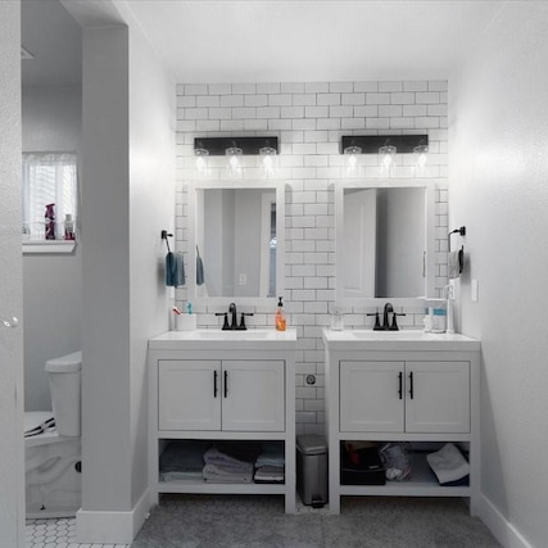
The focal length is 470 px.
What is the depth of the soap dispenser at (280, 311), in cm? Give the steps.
Endpoints: (278, 296), (283, 331)
Physical size ≈ 23.9 cm
Size in pixels = √((283 - 278)² + (331 - 296)²) = 35 px
Depth = focal length × physical size / size in pixels = 470 × 23.9 / 35 = 320.9 cm
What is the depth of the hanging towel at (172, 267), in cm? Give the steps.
Endpoints: (171, 251), (171, 286)
Physical size ≈ 21.8 cm
Size in pixels = 286 - 251 = 35 px
Depth = focal length × physical size / size in pixels = 470 × 21.8 / 35 = 292.7 cm
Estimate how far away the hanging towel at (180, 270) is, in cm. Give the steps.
Endpoints: (180, 252), (180, 287)
Physical size ≈ 22.0 cm
Size in pixels = 287 - 252 = 35 px
Depth = focal length × physical size / size in pixels = 470 × 22.0 / 35 = 295.4 cm
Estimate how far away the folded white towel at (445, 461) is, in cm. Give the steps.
Endpoints: (440, 448), (459, 481)
Physical size ≈ 21.7 cm
Size in pixels = √((459 - 440)² + (481 - 448)²) = 38 px
Depth = focal length × physical size / size in pixels = 470 × 21.7 / 38 = 268.4 cm
